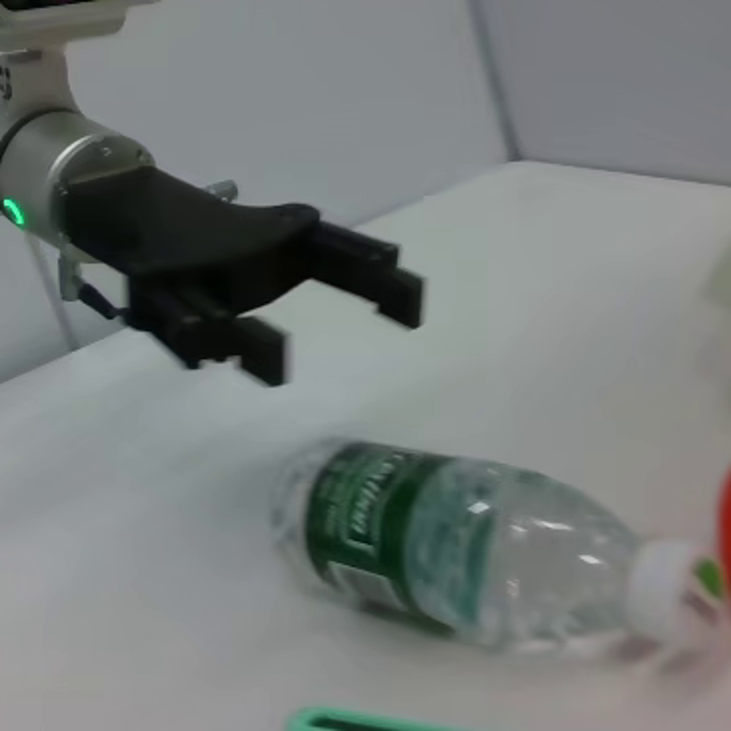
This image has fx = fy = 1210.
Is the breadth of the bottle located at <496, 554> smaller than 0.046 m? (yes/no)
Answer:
no
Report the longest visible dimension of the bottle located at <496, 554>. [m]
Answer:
0.174
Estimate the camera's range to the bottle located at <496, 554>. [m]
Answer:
0.402
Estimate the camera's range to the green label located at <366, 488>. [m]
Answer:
0.447
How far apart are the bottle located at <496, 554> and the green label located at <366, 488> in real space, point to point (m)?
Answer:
0.061
